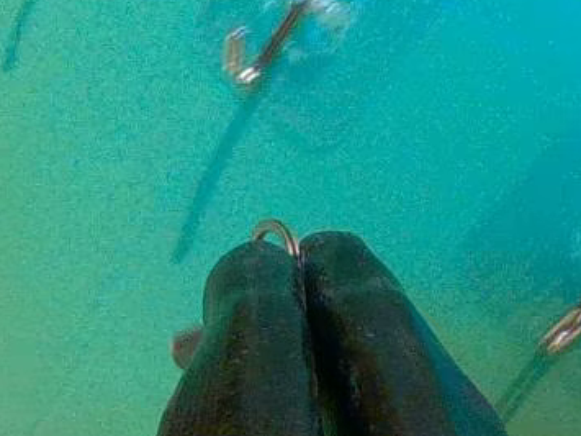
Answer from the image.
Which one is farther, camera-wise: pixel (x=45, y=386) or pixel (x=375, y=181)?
Farther: pixel (x=45, y=386)
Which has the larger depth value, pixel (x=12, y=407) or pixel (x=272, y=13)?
Probably pixel (x=12, y=407).
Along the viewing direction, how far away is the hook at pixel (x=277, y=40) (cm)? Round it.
Roughly 17 cm.
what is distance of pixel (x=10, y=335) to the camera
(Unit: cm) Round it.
Close to 21 cm.
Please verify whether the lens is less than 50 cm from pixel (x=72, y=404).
Yes
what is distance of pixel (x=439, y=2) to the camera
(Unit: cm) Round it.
About 15 cm from the camera.
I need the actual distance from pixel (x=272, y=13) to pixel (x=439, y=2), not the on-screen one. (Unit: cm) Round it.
I'd say 4 cm.
